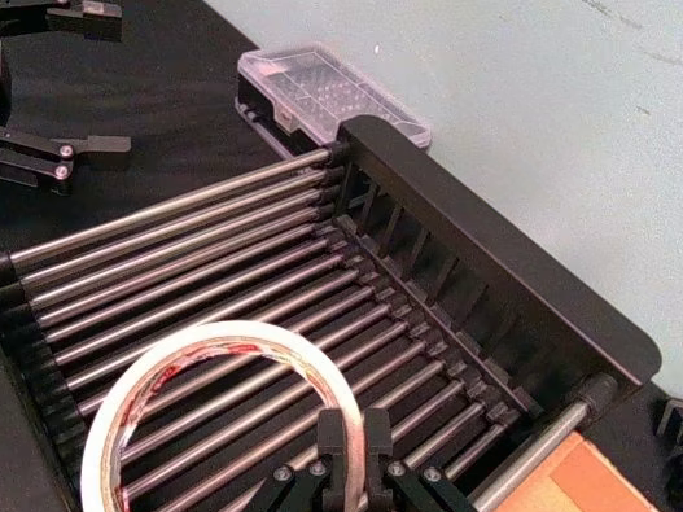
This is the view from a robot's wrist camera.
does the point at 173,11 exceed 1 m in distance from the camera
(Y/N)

N

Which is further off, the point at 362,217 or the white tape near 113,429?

The point at 362,217

